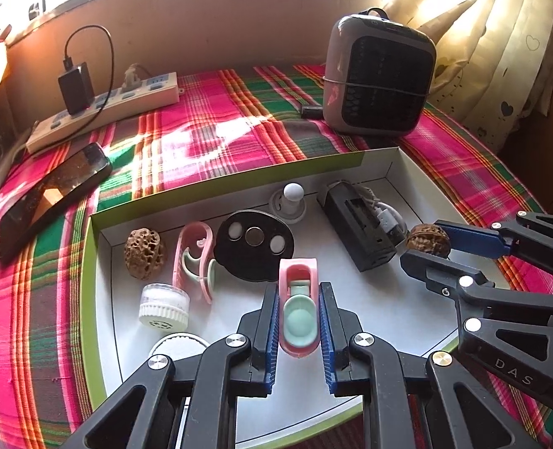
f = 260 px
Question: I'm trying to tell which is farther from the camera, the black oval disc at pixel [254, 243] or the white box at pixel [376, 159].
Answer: white box

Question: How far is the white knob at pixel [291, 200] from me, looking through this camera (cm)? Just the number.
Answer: 15.6

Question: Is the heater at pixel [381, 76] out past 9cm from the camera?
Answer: Yep

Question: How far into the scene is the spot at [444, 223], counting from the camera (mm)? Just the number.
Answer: 143

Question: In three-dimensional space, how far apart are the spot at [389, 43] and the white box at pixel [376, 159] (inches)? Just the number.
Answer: 4.6

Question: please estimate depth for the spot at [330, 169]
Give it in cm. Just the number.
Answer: 18.4

